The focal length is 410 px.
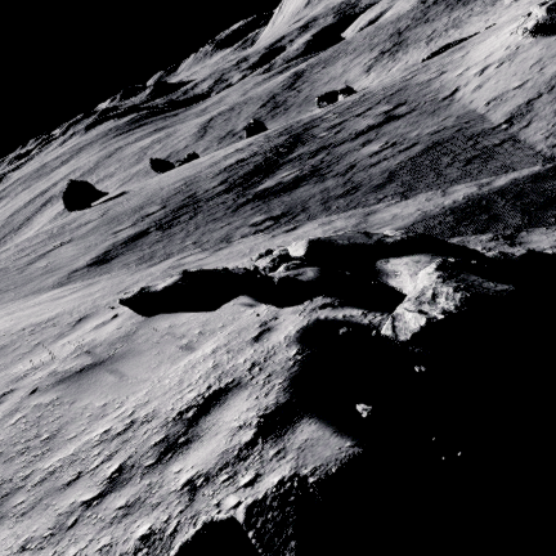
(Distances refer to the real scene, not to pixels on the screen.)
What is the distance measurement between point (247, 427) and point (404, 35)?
251ft

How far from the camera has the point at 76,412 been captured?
16.3ft

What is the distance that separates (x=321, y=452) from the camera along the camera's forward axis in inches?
94.5

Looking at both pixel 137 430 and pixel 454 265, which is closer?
pixel 454 265

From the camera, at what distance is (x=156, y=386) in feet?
16.2

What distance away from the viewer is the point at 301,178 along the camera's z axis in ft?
51.5

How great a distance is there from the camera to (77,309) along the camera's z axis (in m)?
9.22

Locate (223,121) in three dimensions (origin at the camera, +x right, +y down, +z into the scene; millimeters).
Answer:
(-9619, -27837, 73240)

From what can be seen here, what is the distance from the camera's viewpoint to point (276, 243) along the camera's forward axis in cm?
1018

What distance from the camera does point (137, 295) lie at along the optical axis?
397 centimetres

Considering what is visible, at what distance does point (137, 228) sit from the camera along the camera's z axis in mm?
17305

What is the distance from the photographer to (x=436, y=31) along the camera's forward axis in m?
57.1

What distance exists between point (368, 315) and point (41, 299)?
11.2m

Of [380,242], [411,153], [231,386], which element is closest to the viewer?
[231,386]

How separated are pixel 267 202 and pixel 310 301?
375 inches

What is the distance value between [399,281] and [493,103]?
14.3 metres

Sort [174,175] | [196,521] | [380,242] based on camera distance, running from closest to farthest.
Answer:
[196,521] → [380,242] → [174,175]

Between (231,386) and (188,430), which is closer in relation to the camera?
(188,430)

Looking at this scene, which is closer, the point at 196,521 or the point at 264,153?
the point at 196,521

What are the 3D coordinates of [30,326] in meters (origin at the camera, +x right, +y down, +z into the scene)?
(-5.41, 1.05, 9.19)

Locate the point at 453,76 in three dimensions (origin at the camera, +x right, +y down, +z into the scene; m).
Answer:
(8.63, -9.88, 19.86)

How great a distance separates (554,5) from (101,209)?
24847mm

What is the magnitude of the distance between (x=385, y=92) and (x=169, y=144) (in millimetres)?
62577
